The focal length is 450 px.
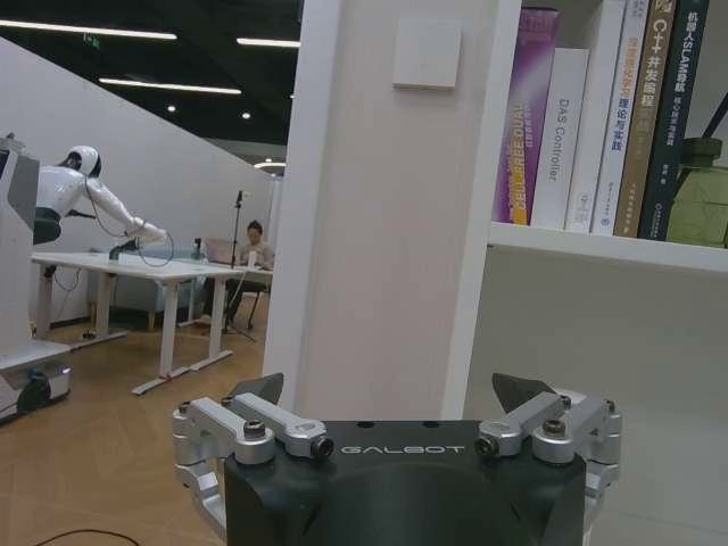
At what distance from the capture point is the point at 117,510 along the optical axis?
161.7 centimetres

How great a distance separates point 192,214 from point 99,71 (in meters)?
2.98

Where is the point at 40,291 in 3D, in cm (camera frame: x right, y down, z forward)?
(-219.2, 9.1, 299.4)

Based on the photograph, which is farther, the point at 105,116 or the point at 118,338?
the point at 105,116

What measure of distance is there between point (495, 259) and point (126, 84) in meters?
7.34

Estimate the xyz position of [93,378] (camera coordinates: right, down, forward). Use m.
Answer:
(-1.727, 0.638, 2.826)

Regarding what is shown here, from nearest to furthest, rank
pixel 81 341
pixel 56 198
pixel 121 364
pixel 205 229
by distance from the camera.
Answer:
pixel 56 198 < pixel 121 364 < pixel 81 341 < pixel 205 229

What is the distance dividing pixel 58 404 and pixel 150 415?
0.49m

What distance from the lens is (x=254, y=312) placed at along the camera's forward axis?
4922 mm

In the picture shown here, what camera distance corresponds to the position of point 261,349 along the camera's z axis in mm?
3987

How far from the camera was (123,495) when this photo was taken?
66.99 inches

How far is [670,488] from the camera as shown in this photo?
580 mm

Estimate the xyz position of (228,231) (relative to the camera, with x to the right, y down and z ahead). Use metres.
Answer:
(-1.847, -0.637, 6.035)

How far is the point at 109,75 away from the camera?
20.923ft

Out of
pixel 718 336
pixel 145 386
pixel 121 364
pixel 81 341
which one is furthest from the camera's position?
pixel 81 341

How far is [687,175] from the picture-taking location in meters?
0.45

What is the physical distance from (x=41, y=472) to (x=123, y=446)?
0.33 m

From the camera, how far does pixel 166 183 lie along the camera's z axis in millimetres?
4889

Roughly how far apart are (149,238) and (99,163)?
51.6 cm

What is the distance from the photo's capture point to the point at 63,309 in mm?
3794

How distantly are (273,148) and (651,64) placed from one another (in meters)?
6.00

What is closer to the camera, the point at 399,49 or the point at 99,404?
the point at 399,49

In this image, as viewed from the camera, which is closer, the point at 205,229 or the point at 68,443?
the point at 68,443
